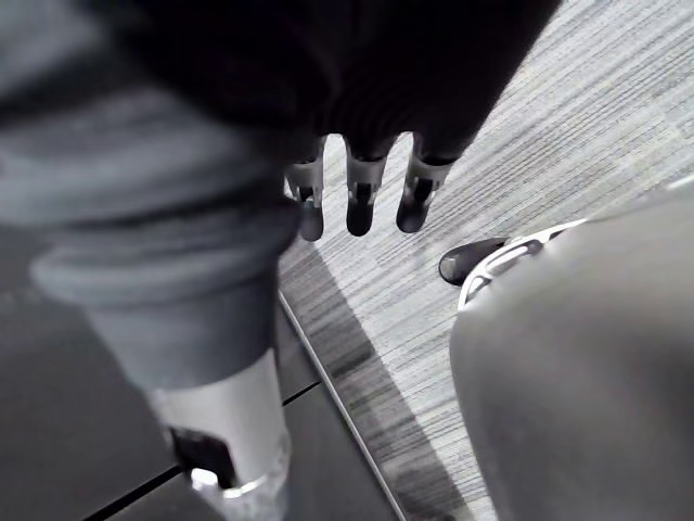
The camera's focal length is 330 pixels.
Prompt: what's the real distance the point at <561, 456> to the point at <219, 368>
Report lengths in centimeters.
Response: Looks like 13.8cm.

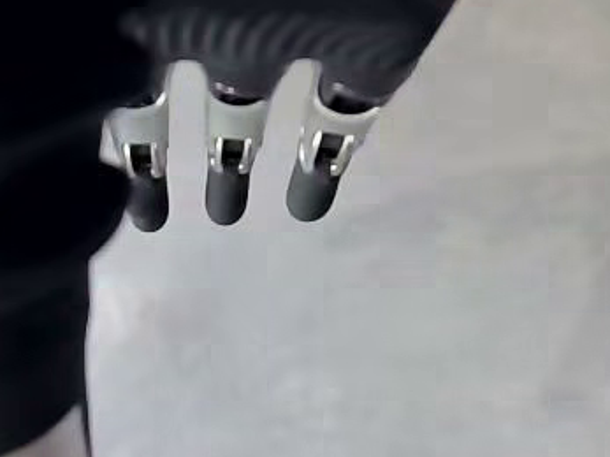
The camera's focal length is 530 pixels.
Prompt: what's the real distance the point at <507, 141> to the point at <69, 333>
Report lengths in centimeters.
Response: Looks like 42.9cm.

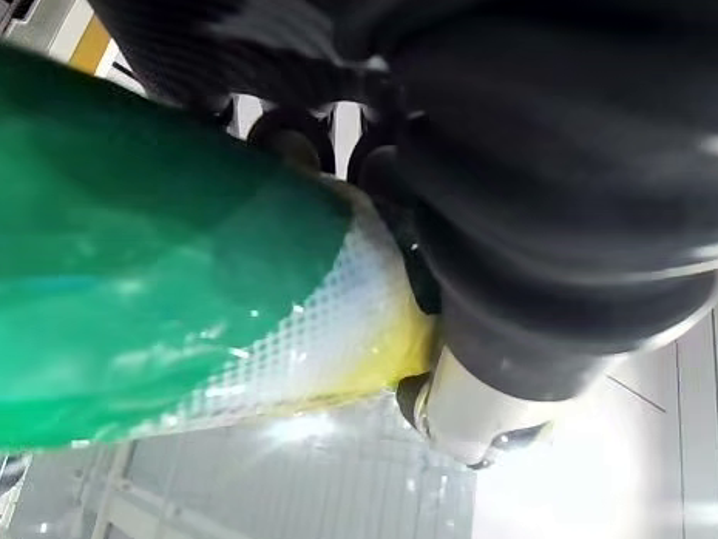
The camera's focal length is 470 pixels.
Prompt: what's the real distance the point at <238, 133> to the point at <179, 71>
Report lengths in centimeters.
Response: Looks like 2.6cm.

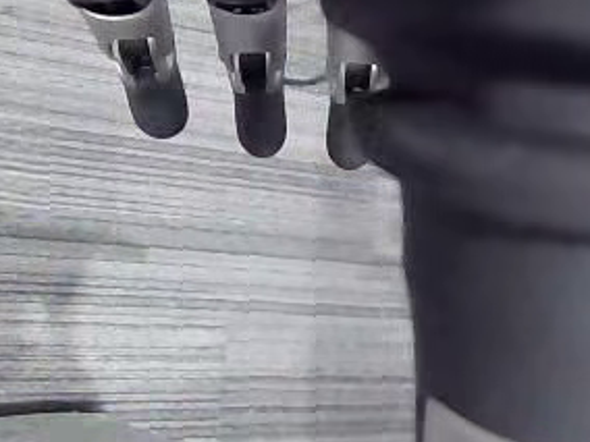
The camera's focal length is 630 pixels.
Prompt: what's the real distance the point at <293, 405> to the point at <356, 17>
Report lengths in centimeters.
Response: Looks like 60.0cm.

